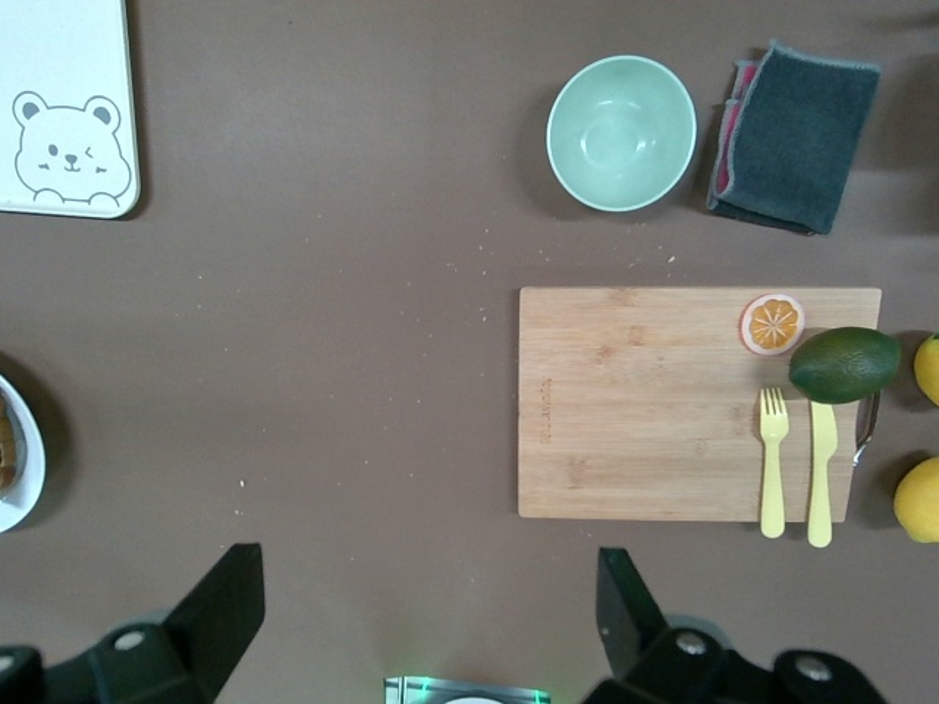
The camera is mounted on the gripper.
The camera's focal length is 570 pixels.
The wooden cutting board at (640, 382): how far in front of the fingers, along the direction the hand points? A rough figure will do. Tell me briefly. Close to 0.38 m.
Which side of the fingers is the wooden cutting board at (640, 382) on, and how far over? A rough figure will do. Tell me briefly. Around 0.17 m to the right.
